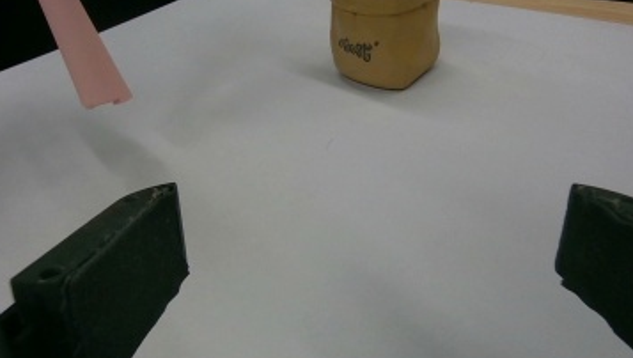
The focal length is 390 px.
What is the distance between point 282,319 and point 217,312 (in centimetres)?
3.2

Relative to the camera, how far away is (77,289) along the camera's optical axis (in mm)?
59

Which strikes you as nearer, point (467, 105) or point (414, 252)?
point (414, 252)

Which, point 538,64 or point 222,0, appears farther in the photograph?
point 222,0

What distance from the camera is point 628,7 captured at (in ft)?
1.137

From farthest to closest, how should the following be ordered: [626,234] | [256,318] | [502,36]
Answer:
[502,36] > [256,318] > [626,234]

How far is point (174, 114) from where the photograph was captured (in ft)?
1.068

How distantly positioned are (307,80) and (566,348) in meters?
0.256

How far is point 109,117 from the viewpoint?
345 mm

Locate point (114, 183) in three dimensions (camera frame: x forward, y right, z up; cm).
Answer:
(27.2, -13.9, -0.3)

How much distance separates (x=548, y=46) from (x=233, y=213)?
0.887ft

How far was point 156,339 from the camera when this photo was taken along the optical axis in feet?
0.581

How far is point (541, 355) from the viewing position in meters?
0.139

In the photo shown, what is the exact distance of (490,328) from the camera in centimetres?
15.0

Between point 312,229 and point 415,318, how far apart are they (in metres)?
0.071

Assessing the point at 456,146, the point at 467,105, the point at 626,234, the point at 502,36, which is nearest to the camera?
the point at 626,234

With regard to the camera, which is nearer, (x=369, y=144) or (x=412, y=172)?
(x=412, y=172)

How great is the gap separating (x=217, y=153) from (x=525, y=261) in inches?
7.93

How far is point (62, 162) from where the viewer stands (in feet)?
0.997

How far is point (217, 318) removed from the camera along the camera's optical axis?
17.9cm

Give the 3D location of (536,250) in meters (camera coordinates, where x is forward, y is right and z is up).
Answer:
(0.169, 0.099, -0.032)

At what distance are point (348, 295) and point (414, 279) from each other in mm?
30

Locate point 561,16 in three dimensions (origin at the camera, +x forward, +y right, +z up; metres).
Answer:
(0.322, 0.214, 0.142)
